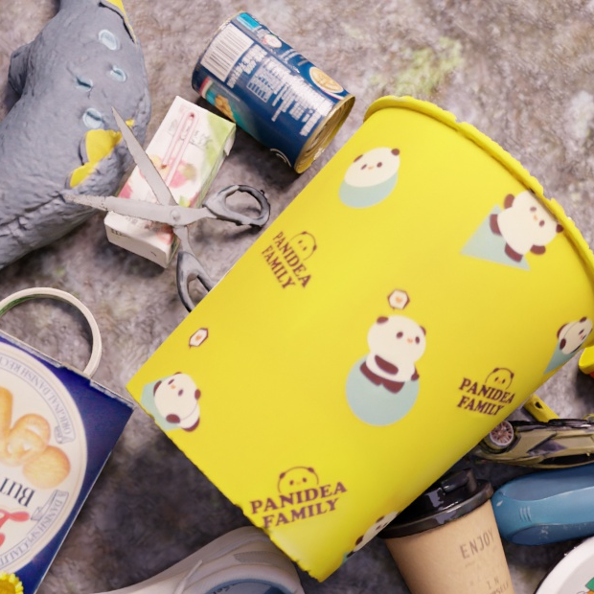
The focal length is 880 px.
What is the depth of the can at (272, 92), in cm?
69.4
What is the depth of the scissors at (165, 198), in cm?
64.8
